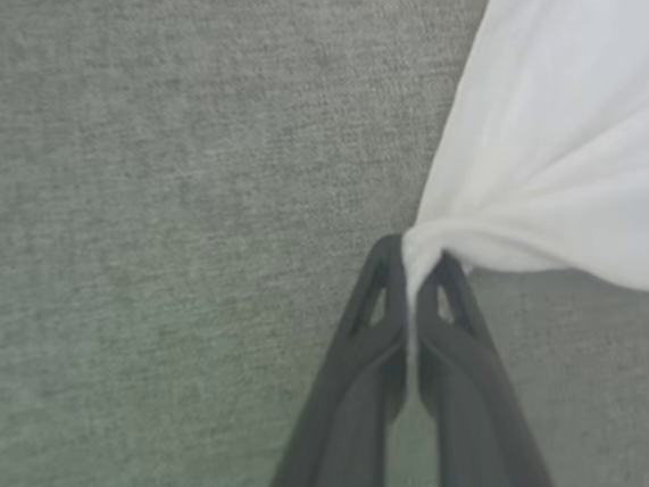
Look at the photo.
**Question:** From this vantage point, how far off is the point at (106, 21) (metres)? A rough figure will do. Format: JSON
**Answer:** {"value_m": 0.13}

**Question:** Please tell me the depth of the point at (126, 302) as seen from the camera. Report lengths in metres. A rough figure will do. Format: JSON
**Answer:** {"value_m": 0.12}

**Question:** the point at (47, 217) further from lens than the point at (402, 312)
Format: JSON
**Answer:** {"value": true}

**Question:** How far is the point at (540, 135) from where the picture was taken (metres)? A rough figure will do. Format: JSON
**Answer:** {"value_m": 0.12}

